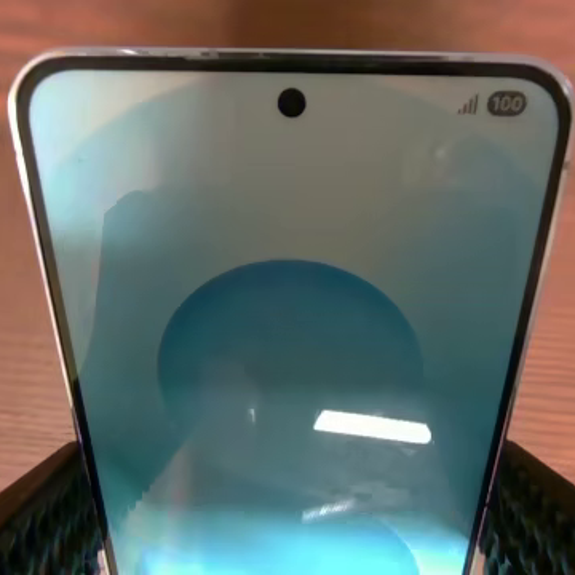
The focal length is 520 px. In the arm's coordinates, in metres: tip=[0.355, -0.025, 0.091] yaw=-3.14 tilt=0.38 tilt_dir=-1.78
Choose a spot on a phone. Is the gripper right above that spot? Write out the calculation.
Phone: at (293, 200)
Spot straight below the gripper: (294, 471)
Gap right in the picture ≈ -0.002 m
Gap up in the picture ≈ 0.048 m
Picture right, in the arm's axes = (cos(yaw), sin(yaw)) = (cos(-3.14), sin(-3.14)) = (-1.000, -0.002)
Picture up, in the arm's axes = (-sin(yaw), cos(yaw)) = (0.002, -1.000)
Move = gap right × picture right + gap up × picture up = -0.002 × (-1.000, -0.002) + 0.048 × (0.002, -1.000) = (0.002, -0.048) m
New position = tip + move = (0.355, -0.025) + (0.002, -0.048) = (0.357, -0.073) m
Length of the move = √(0.002² + (-0.048)²) = 0.048 m
Lined up (within 0.02 m)? 0.048 ≥ 0.02, so no
